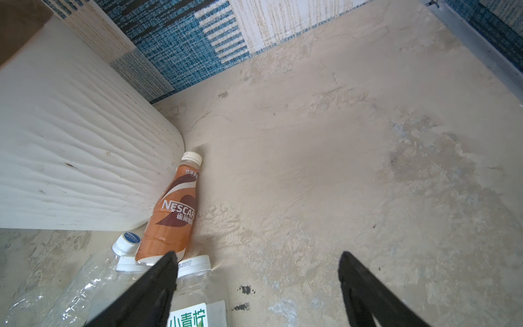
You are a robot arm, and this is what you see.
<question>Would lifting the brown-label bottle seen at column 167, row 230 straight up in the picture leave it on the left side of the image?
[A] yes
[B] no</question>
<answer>A</answer>
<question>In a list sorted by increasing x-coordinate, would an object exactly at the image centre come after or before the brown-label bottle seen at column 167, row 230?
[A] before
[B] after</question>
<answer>B</answer>
